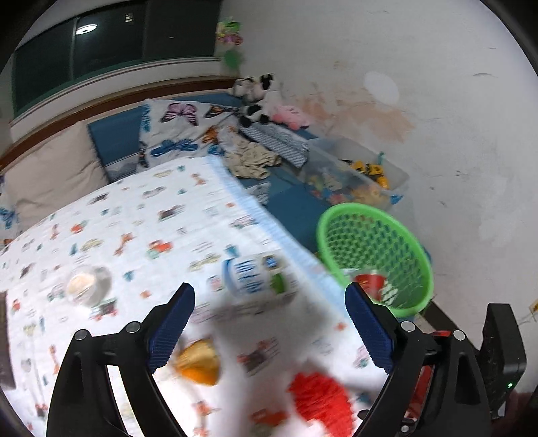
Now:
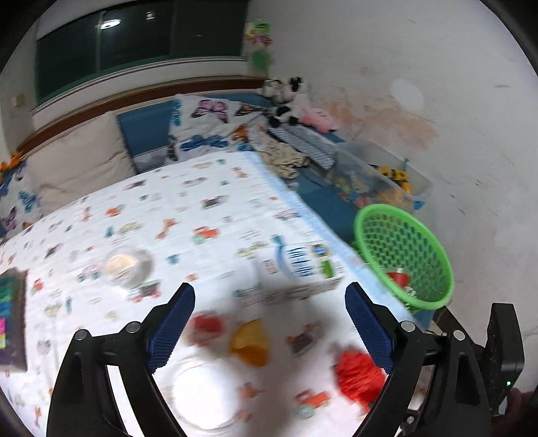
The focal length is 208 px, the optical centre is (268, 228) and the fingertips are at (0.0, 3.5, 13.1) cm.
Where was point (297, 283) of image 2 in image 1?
[244, 300]
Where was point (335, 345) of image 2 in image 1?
[291, 362]
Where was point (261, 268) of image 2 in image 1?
[208, 285]
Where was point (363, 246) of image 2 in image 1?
[326, 252]
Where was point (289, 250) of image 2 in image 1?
[237, 264]
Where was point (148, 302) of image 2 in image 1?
[108, 319]
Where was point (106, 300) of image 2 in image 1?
[72, 318]
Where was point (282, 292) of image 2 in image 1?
[231, 309]
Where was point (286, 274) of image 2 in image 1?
[232, 291]
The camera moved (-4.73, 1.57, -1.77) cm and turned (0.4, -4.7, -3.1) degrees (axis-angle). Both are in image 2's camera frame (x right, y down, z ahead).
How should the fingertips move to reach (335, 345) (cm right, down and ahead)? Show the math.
Match in image 1: (291, 362)
Lens distortion: too large to triangulate
Estimated depth ≈ 22.2 cm
Right of the camera ≈ 8.4 cm
Down from the camera ≈ 14.7 cm
Offset = (right, down, depth) − fingertips = (8.4, 14.7, 22.2) − (0.0, 3.5, 13.1) = (8.4, 11.2, 9.1) cm
Between the fingers? no
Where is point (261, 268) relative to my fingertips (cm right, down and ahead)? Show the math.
Match in image 1: (208, 285)
Lens distortion: too large to triangulate
Estimated depth ≈ 24.6 cm
Right of the camera = (x − centre x) × depth ÷ focal length = (261 − 268) × 24.6 ÷ 208 = -0.8 cm
Down from the camera = (y − centre y) × depth ÷ focal length = (268 − 228) × 24.6 ÷ 208 = 4.7 cm
Offset = (right, down, depth) − fingertips = (-0.8, 4.7, 24.6) − (0.0, 3.5, 13.1) = (-0.8, 1.2, 11.5) cm
Between the fingers? no
